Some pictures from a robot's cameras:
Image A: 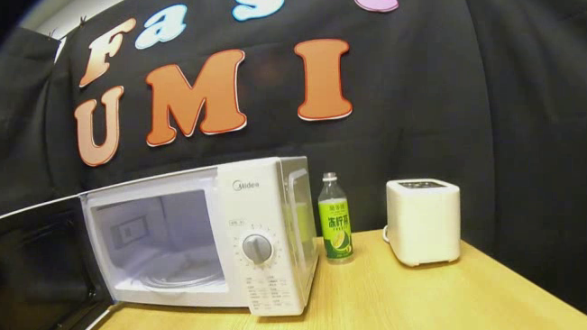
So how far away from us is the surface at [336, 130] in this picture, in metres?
About 0.794 m
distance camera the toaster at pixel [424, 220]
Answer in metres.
About 0.439 m
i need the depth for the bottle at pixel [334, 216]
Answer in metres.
About 0.555 m
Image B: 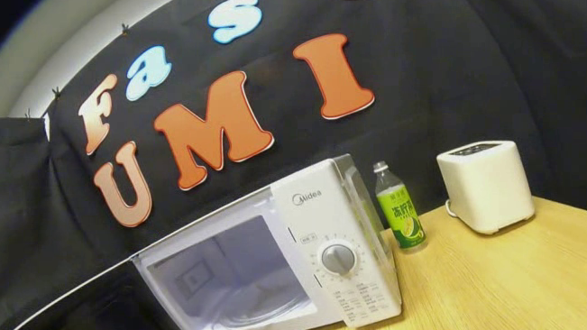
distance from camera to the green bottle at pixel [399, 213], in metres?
About 0.503 m
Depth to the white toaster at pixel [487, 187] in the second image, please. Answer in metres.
About 0.379 m
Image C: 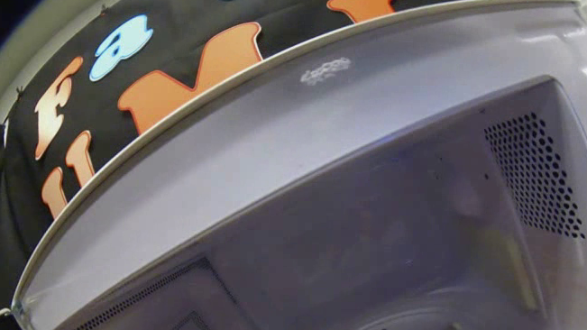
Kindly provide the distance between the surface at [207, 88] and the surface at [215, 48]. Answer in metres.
About 0.110 m
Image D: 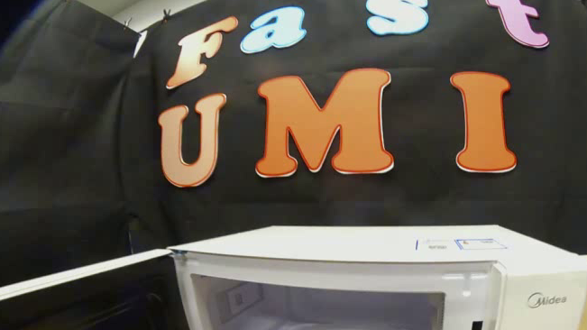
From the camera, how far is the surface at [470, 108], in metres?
About 0.572 m
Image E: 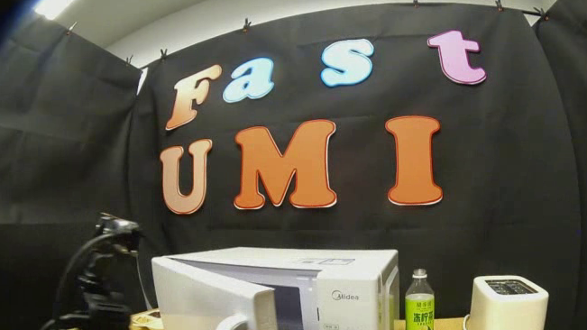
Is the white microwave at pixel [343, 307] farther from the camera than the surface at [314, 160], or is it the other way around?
The surface at [314, 160]
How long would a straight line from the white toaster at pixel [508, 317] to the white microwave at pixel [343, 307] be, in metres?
About 0.291 m
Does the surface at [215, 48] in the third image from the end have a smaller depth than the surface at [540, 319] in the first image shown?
No
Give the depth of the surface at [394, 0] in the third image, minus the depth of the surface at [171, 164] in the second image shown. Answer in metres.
-0.357 m
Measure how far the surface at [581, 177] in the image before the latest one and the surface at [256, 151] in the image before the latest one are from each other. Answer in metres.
About 0.835 m
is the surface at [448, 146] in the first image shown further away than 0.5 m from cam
Yes
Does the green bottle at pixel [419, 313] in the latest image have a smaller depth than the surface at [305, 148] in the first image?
Yes
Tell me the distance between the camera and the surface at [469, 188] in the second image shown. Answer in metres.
About 0.405 m
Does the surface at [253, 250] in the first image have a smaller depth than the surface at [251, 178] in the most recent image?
Yes
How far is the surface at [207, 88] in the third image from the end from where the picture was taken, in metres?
About 0.532 m
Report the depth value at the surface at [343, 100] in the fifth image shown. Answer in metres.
About 0.878 m
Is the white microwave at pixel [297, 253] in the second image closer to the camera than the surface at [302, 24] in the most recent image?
Yes
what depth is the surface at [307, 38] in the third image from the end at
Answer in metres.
About 0.519 m
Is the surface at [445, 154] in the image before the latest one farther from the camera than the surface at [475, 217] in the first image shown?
No
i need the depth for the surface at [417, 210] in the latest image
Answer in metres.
About 0.707 m
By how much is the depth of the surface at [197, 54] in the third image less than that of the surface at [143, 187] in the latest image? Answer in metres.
0.484 m
